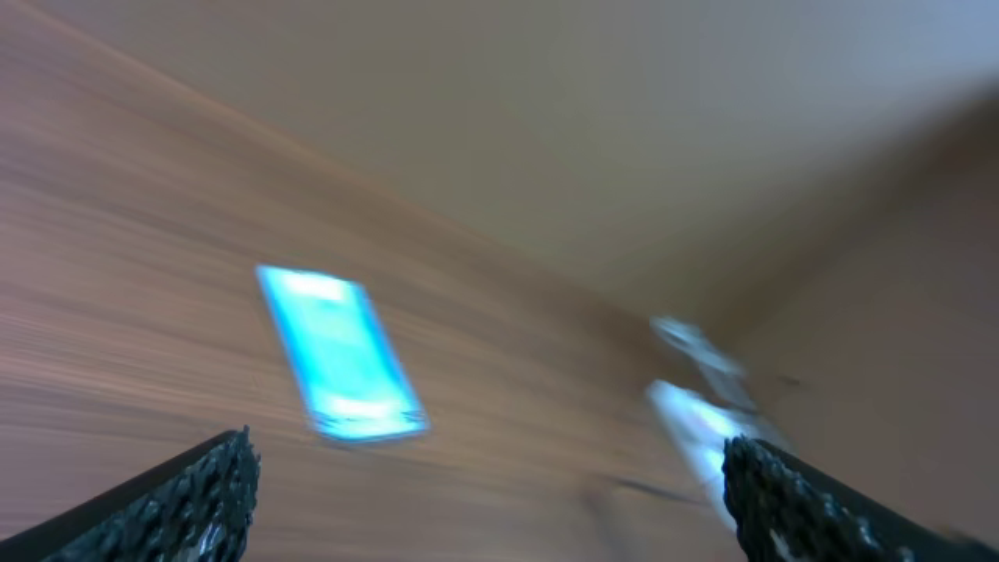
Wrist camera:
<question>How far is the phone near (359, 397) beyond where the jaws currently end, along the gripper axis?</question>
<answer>about 19.7 cm</answer>
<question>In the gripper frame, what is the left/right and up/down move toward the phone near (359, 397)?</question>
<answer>9.3 cm left and 14.4 cm down</answer>
